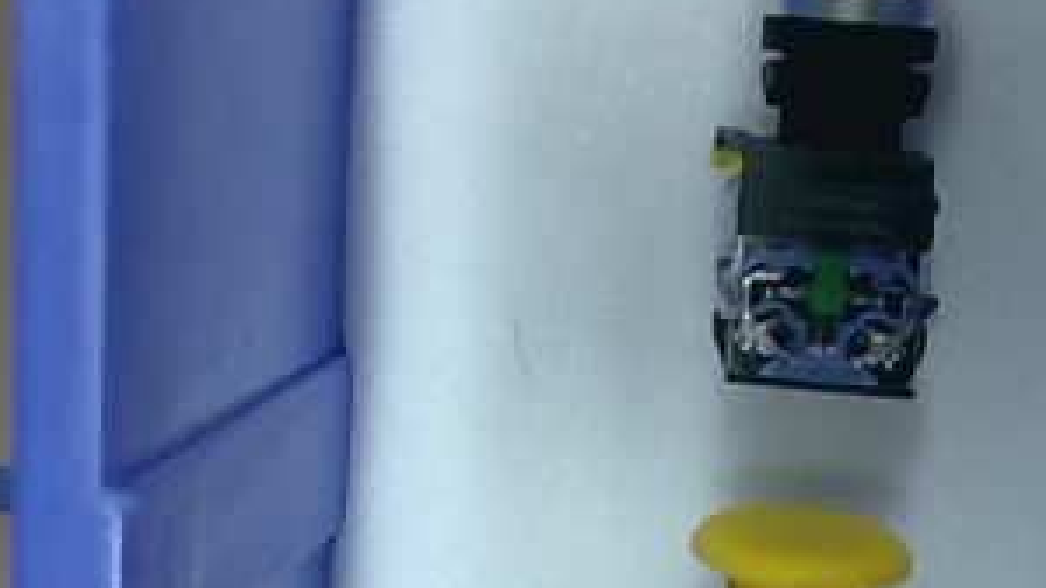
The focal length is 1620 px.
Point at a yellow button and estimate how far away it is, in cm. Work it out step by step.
Pixel: (799, 561)
Opposite edges: (701, 560), (911, 560)
Size in the image = 911 − 701 = 210 px
Actual size ≈ 3.7 cm
Distance from the camera = focal length × actual size ÷ size in the image = 1620 × 3.7 ÷ 210 = 28.5 cm
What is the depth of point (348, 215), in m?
0.300
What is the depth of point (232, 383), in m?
0.246
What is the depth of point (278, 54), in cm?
25.3
